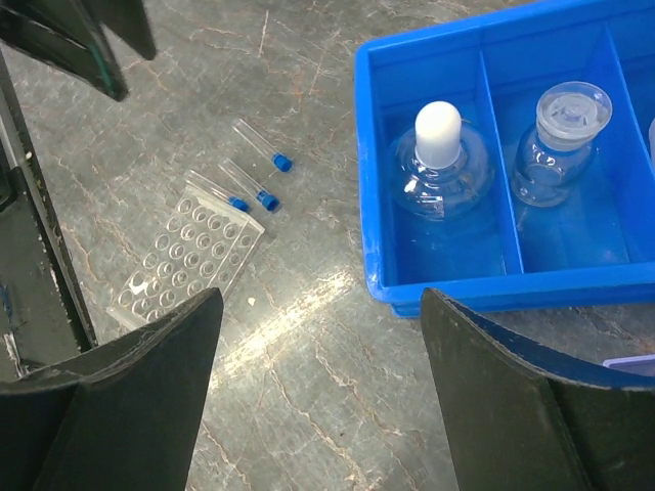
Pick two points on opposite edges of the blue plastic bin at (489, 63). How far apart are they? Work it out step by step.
Actual span ≈ 17.6 cm
Edges: (359, 165), (646, 149)
Span in the image = √((646 − 359)² + (165 − 149)²) = 287 px
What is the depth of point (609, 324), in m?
0.271
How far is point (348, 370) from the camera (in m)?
0.307
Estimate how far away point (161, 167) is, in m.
0.429
